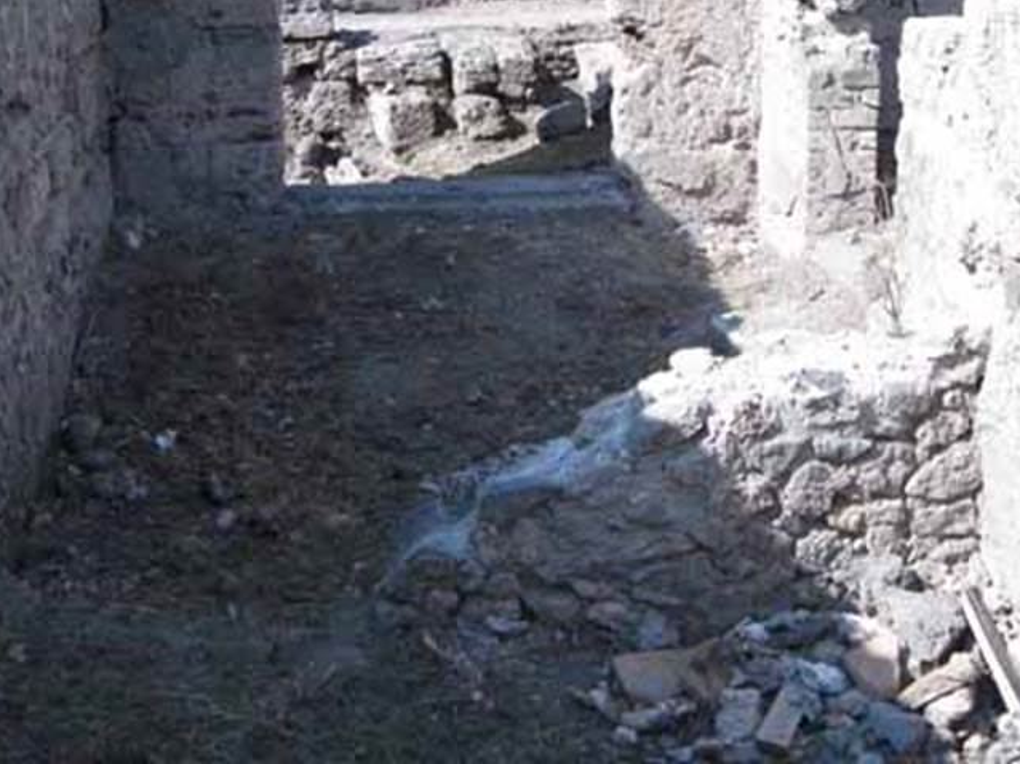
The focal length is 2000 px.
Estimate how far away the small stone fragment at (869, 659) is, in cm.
484.4
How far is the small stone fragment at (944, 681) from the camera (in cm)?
479.3
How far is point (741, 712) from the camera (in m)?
4.598
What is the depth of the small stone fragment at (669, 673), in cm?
473.0
